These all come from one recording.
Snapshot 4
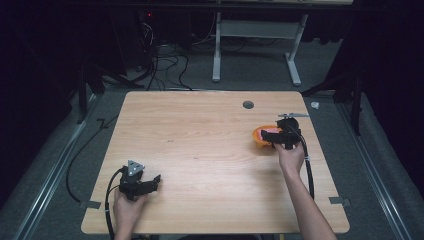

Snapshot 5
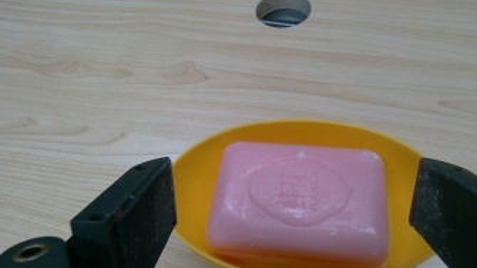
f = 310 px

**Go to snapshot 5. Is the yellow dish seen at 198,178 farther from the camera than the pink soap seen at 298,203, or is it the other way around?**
yellow dish

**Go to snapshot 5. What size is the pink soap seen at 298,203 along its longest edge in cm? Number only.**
7.5

